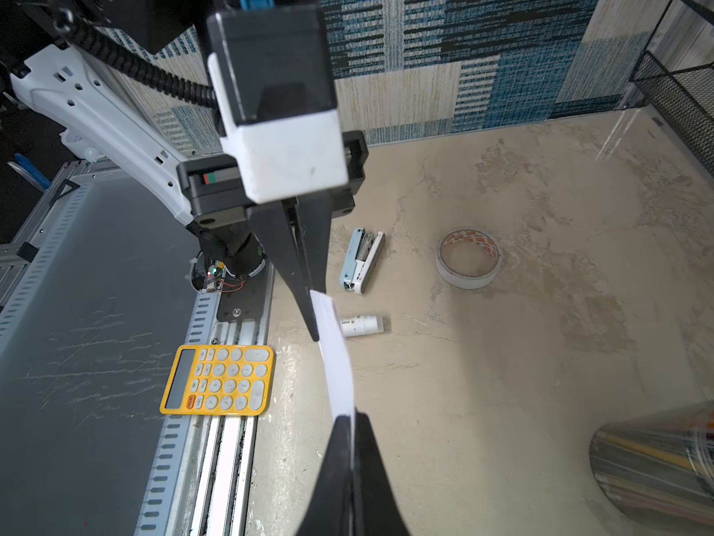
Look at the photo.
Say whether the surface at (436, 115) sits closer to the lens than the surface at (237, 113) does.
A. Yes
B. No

B. No

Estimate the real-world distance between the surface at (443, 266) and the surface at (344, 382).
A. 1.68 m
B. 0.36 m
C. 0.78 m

B. 0.36 m

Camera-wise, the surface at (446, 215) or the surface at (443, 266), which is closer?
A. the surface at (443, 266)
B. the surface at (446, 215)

A. the surface at (443, 266)

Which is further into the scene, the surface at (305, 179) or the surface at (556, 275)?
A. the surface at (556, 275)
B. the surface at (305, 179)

A. the surface at (556, 275)

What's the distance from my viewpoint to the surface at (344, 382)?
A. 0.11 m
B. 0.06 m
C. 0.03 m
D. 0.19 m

A. 0.11 m

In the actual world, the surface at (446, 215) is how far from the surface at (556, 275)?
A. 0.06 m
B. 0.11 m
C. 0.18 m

C. 0.18 m

